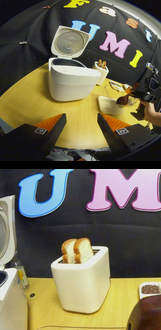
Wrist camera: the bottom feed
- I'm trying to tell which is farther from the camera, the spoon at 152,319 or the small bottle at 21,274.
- the small bottle
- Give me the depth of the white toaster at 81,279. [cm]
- 32.6 centimetres
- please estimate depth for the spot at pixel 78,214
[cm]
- 62.3 centimetres
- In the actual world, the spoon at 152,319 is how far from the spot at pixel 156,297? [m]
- 0.016 metres
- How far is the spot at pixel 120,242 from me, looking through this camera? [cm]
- 61.0 centimetres
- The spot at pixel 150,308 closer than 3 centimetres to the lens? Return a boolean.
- false
